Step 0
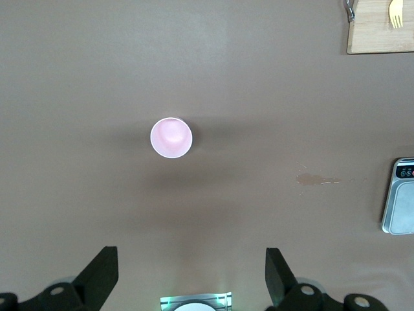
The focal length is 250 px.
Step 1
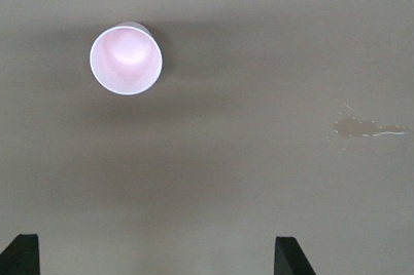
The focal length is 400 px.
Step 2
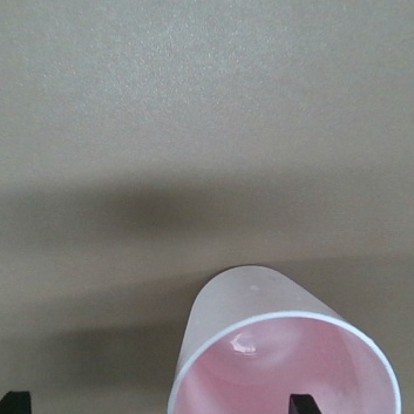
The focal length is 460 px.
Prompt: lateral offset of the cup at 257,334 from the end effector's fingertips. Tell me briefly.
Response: Roughly 4.3 cm to the right.

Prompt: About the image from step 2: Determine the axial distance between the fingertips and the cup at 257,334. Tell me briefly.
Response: 5.9 cm more.

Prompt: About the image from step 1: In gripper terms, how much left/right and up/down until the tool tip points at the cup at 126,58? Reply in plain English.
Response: Needs 6.3 cm to the left and 7.7 cm up to point at the cup at 126,58.

